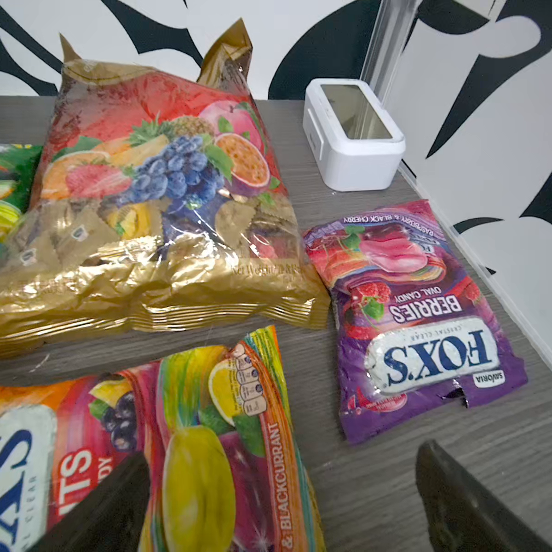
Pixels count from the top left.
jaw tips to the gold-red fruit bag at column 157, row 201 forward along the approach axis = 11.9 centimeters.
sideways and up-down TCP shift to the gold-red fruit bag = 7.8 centimeters to the left, then 4.4 centimeters up.
